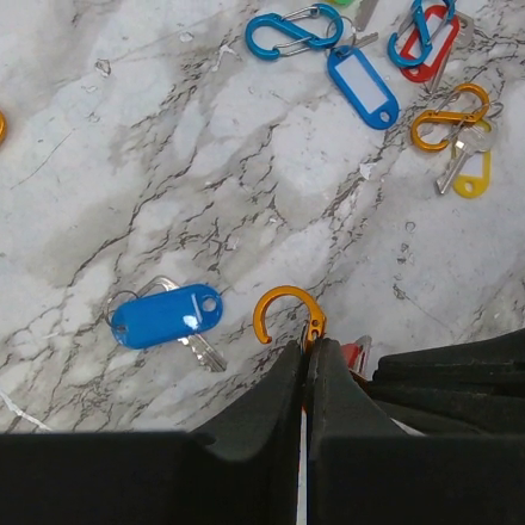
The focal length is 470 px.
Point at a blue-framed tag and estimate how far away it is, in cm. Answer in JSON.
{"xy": [357, 78], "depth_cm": 24.4}
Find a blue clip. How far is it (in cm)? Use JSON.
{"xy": [279, 23], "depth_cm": 23.3}
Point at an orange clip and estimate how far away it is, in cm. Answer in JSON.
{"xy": [317, 322], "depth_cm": 16.1}
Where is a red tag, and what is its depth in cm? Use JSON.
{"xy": [420, 74], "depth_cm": 25.3}
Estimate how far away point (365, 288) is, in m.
0.238
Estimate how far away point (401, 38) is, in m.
0.254
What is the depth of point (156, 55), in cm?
22.2
